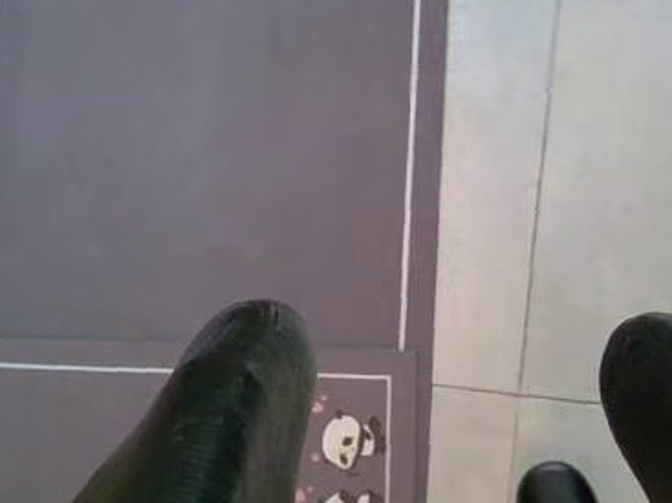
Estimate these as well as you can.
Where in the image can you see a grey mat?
(189, 97)
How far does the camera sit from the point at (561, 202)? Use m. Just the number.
0.642
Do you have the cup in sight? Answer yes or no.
no
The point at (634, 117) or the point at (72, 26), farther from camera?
point at (72, 26)
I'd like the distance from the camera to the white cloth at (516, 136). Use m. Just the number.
not in this picture
